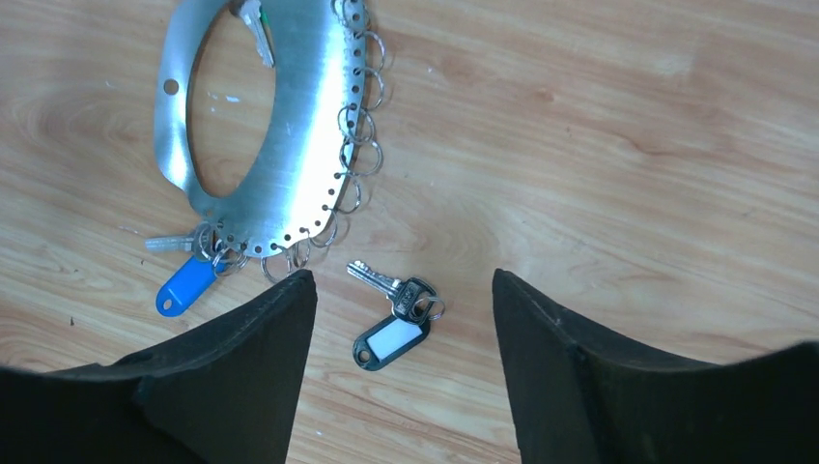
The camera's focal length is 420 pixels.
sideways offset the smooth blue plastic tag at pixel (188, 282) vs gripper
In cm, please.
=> Looks like 12 cm left.
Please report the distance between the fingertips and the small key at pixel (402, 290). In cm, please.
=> That's about 8 cm.
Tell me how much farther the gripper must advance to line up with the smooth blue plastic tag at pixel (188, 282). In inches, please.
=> 2 in from the fingertips.
